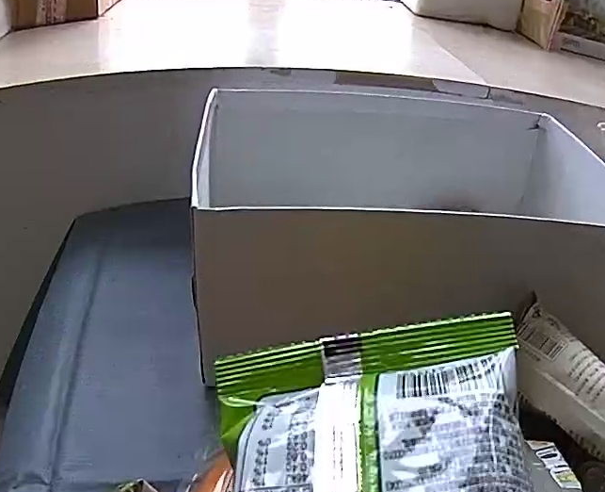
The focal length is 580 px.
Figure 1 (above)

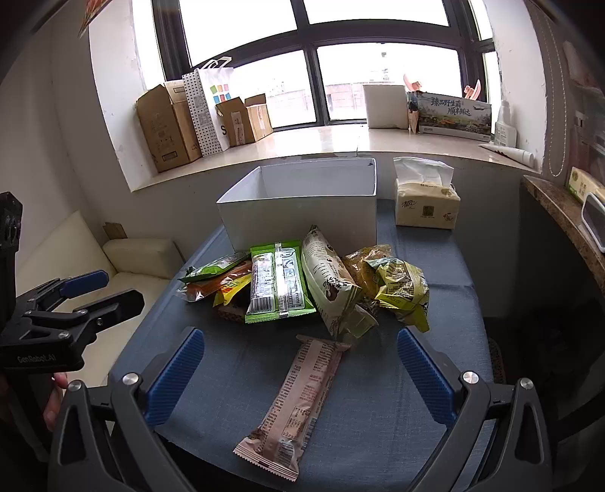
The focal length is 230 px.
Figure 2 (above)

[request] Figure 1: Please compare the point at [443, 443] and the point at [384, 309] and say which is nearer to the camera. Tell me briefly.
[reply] The point at [443, 443], I think.
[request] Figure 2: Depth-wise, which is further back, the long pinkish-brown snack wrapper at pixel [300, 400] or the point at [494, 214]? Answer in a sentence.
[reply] The more distant is the point at [494, 214].
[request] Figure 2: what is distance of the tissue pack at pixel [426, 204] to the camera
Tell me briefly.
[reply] Approximately 0.401 meters.
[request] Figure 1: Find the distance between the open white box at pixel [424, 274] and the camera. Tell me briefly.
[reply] Estimated at 0.311 meters.
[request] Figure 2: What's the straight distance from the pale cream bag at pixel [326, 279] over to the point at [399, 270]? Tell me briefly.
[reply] Just about 0.098 meters.
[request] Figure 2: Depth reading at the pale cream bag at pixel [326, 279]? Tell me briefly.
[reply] Maybe 0.267 meters.
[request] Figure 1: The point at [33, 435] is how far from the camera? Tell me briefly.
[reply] 0.304 meters from the camera.
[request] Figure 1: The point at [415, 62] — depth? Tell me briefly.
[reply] Close to 0.550 meters.
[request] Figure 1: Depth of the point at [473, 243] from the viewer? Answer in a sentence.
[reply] It's 0.303 meters away.
